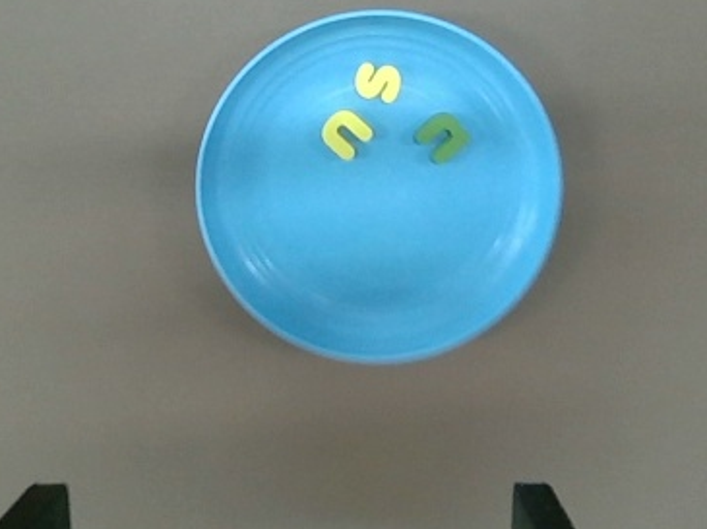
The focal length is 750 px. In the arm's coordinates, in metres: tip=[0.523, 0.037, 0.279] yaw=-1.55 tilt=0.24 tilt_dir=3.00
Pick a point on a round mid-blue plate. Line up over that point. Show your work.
Round mid-blue plate: pixel (380, 173)
Where the gripper would land: (341, 174)
Gap right in the image ≈ 0.022 m
Gap up in the image ≈ 0.000 m
Image right, in the arm's axes = (cos(yaw), sin(yaw)) = (cos(-1.55), sin(-1.55)) = (0.021, -1.000)
Image up, in the arm's axes = (-sin(yaw), cos(yaw)) = (1.000, 0.021)
Move = gap right * image right + gap up * image up = 0.022 * (0.021, -1.000) + 0.000 * (1.000, 0.021) = (0.000, -0.022) m
New position = tip + move = (0.523, 0.037) + (0.000, -0.022) = (0.523, 0.015) m
Length of the move = sqrt(0.000^2 + (-0.022)^2) = 0.022 m
Lined up before moving (within 0.02 m)? 0.022 >= 0.02, so no
